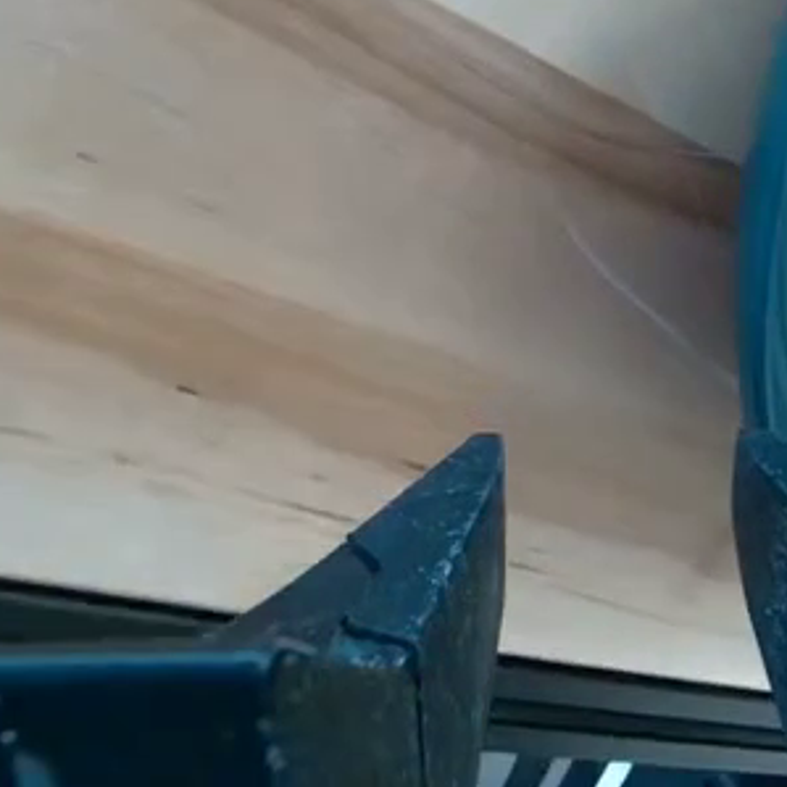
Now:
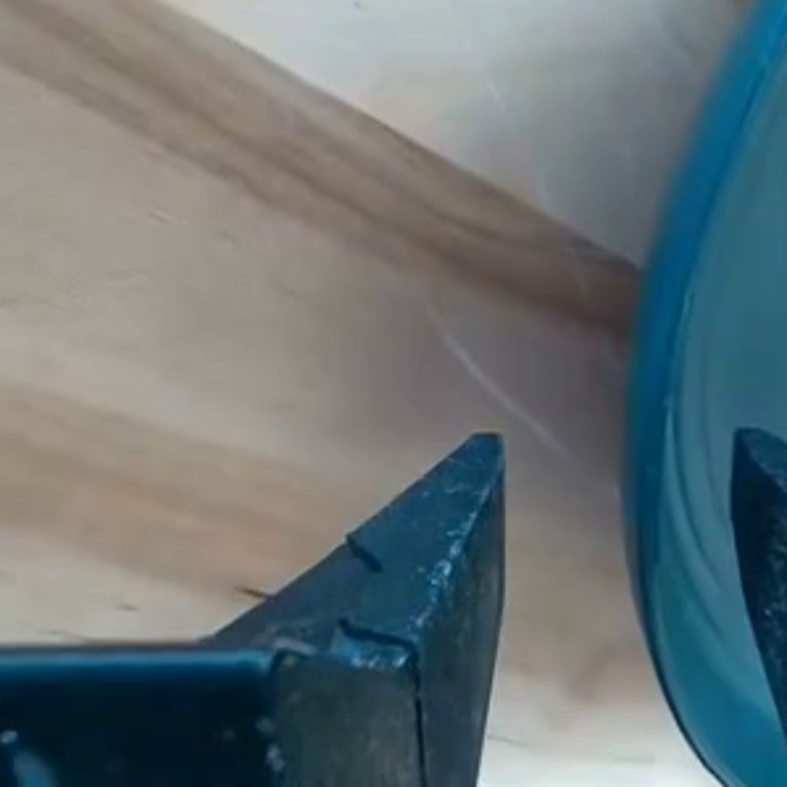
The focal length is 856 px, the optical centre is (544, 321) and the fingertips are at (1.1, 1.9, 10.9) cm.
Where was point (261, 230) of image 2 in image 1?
[414, 141]
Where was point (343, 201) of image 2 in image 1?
[480, 113]
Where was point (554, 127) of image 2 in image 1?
[660, 39]
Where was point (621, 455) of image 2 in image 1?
[737, 350]
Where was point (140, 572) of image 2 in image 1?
[328, 446]
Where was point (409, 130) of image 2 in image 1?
[536, 49]
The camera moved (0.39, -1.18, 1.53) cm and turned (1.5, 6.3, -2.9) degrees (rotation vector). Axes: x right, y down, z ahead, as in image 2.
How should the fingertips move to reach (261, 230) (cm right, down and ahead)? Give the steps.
Same point in image 1: (414, 141)
Lens distortion: small
Corrected for the turn = (414, 141) rotated by (-1.5, -6.3, 2.9) degrees = (326, 152)
Shift in y = 152 - 230 = -78 px
Pixels from centre = 152 - 321 = -169 px
Depth = (focal length · move down - pixels from centre · move ahead) / shift = (856 · (-1.18) - (-169) · 1.53) / (-78) = (-1010.08 - (-258.57)) / (-78) = -751.51 / (-78) = 9.6 cm
Right of the camera = (x - centre x) · depth / focal length = (261 - 544) · 9.6 / 856 = -3.2 cm
Down from the camera = (y - centre y) · depth / focal length = (230 - 321) · 9.6 / 856 = -1.0 cm
Offset = (right, down, depth) - fingertips = (-3.2, -1.0, 9.6) - (1.1, 1.9, 10.9) = (-4.3, -2.9, -1.3) cm
Between the fingers? no
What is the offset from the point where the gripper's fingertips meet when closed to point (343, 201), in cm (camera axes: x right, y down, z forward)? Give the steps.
Same point in image 1: (480, 113)
Lens distortion: small
Corrected for the turn = (480, 113) rotated by (-1.5, -6.3, 2.9) degrees = (395, 129)
Shift in y = 129 - 201 = -72 px
Pixels from centre = 129 - 321 = -192 px
Depth = (focal length · move down - pixels from centre · move ahead) / shift = (856 · (-1.18) - (-192) · 1.53) / (-72) = (-1010.08 - (-293.76)) / (-72) = -716.32 / (-72) = 9.9 cm
Right of the camera = (x - centre x) · depth / focal length = (343 - 544) · 9.9 / 856 = -2.3 cm
Down from the camera = (y - centre y) · depth / focal length = (201 - 321) · 9.9 / 856 = -1.4 cm
Offset = (right, down, depth) - fingertips = (-2.3, -1.4, 9.9) - (1.1, 1.9, 10.9) = (-3.4, -3.3, -1.0) cm
Between the fingers? no
